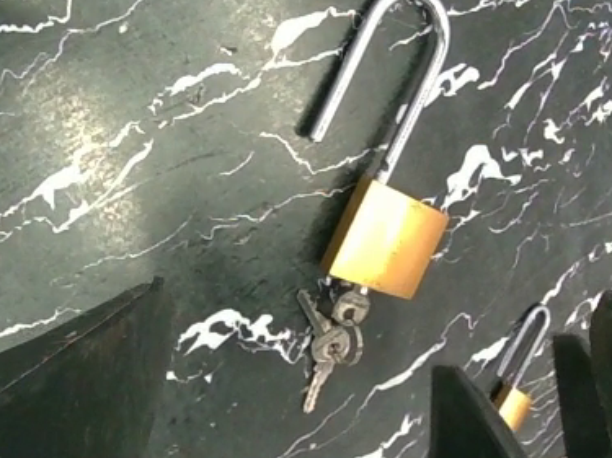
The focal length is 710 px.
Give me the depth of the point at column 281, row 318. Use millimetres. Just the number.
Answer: 317
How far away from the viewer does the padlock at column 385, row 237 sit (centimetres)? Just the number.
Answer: 31
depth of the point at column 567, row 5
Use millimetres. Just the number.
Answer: 346
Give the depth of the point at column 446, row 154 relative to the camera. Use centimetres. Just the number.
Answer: 34
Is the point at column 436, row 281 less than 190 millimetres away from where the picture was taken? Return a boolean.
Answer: False
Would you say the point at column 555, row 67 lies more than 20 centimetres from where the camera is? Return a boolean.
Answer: True
